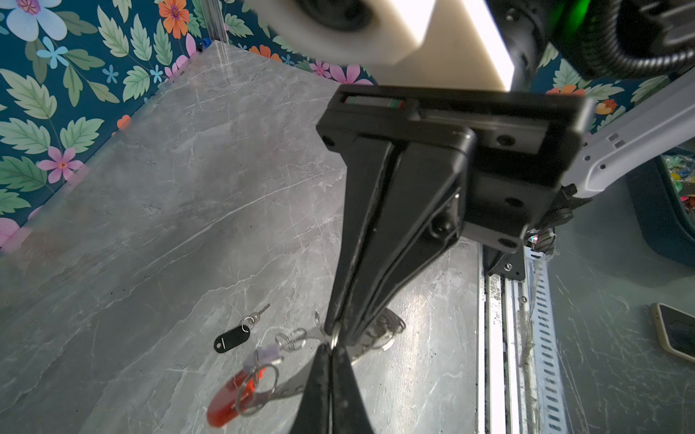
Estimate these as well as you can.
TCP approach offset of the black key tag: 17.3 centimetres
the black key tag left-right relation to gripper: left
